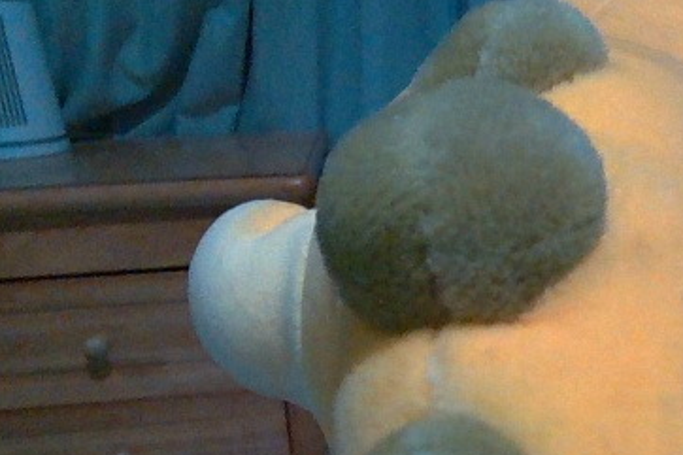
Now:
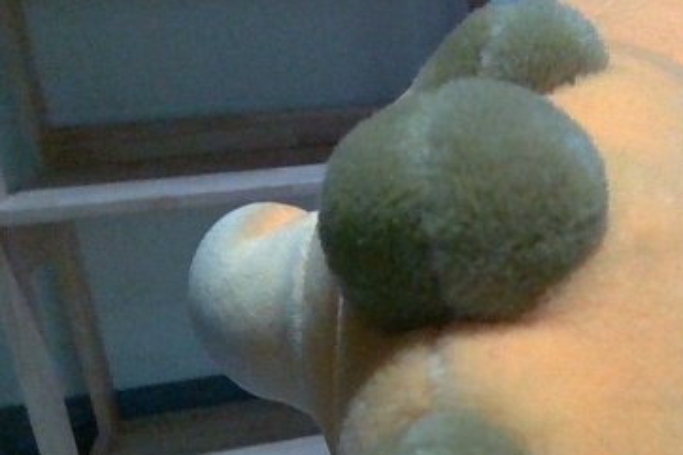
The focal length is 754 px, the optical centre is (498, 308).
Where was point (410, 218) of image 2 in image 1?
moved
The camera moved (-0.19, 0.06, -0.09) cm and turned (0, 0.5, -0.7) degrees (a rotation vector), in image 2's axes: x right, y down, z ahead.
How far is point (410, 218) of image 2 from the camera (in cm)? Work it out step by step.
In image 1: it moved, so can't triangulate
Estimated depth ≈ 6.1 cm
